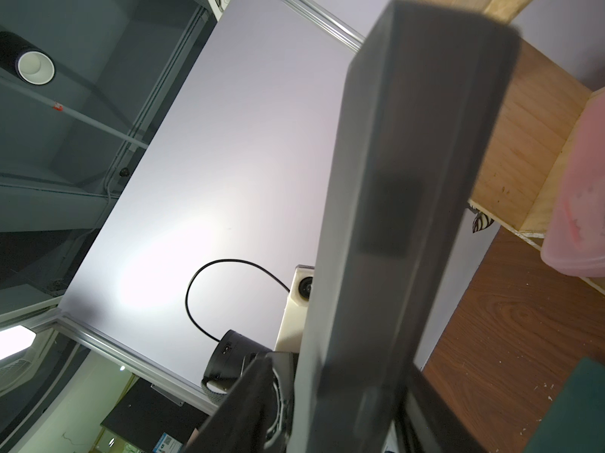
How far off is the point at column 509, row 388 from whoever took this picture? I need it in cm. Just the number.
43.1
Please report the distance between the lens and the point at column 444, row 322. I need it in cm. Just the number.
69.3
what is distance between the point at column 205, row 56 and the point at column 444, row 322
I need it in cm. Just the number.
95.1
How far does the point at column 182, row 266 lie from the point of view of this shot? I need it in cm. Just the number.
72.7
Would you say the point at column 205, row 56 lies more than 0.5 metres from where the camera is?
yes
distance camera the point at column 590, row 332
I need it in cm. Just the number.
35.6
